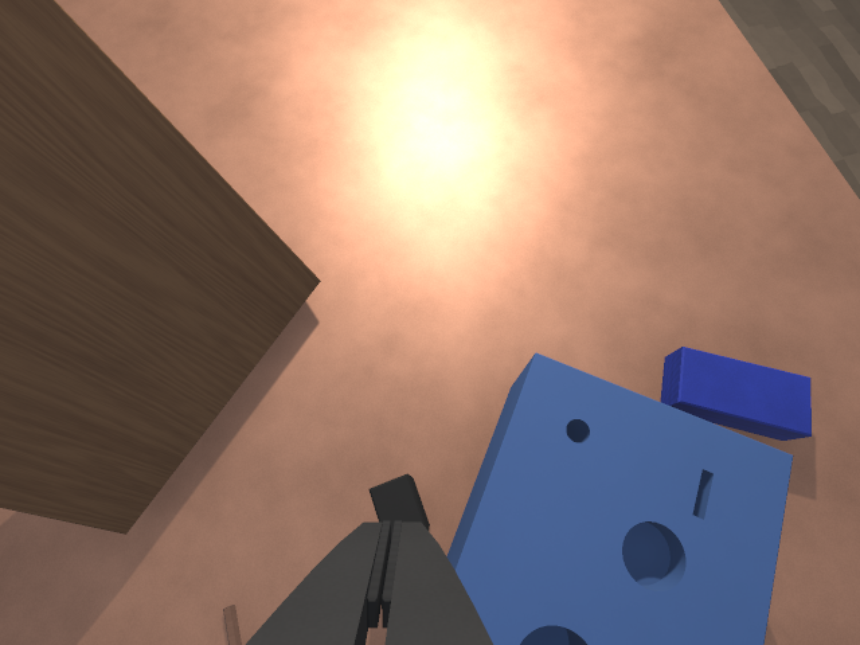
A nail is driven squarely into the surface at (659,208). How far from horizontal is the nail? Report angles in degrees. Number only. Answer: 90
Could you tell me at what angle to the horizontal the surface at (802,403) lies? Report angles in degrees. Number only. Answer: 1
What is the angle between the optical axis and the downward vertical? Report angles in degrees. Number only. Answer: 21
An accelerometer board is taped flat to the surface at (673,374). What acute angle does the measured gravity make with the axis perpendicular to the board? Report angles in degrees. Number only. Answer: 89
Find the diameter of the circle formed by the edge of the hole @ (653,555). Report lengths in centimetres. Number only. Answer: 2.2
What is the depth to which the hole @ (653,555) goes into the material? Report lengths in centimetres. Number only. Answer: 1.2
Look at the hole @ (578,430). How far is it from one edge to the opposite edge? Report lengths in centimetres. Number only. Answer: 0.9
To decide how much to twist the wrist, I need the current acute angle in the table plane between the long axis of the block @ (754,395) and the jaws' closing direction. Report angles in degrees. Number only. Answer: 15
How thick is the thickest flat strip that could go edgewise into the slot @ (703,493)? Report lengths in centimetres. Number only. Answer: 0.4
